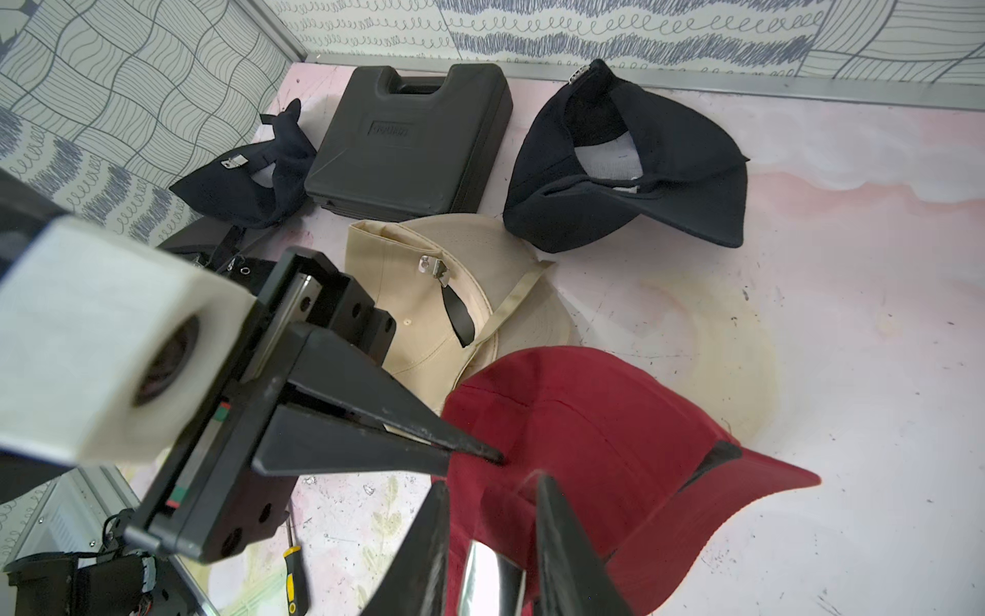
You're looking through the wrist camera. How would you move to aim straight at the silver buckle at (490, 576)? In metres, please.
=> About 0.00 meters to the right and 0.01 meters down.
